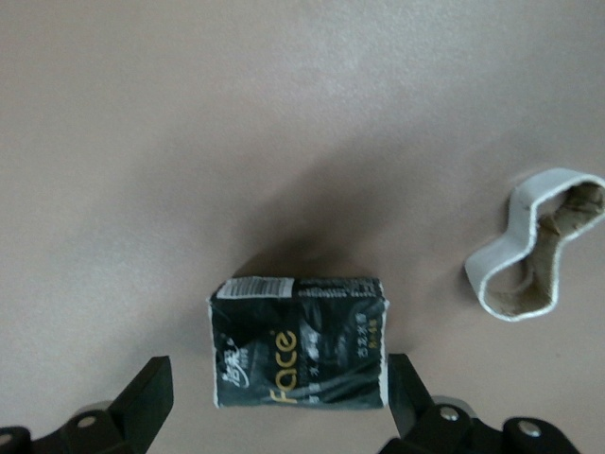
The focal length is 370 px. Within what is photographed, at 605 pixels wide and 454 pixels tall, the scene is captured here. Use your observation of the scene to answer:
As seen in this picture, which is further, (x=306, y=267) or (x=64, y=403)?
(x=64, y=403)

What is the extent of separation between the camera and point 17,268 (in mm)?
186

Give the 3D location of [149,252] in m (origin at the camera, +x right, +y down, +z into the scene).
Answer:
(-0.075, 0.011, 0.177)

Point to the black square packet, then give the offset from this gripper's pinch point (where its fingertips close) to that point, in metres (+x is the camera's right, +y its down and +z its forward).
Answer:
(298,342), offset (0.008, -0.014, -0.016)

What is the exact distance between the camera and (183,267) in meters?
0.178

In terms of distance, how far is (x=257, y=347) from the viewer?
149 millimetres

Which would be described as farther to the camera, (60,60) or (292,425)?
(292,425)

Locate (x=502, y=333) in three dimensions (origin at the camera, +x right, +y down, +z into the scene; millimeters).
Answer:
(95, 50, 174)

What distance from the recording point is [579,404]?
0.180 m

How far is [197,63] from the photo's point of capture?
0.495 ft

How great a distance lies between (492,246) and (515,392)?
81 mm

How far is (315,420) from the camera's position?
0.195 m

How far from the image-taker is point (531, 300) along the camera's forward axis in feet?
0.511

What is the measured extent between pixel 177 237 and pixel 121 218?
0.028 metres

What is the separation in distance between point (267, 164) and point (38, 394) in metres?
0.189

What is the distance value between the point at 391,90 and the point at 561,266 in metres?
0.109

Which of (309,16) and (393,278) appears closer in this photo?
(309,16)

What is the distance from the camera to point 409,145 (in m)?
0.153
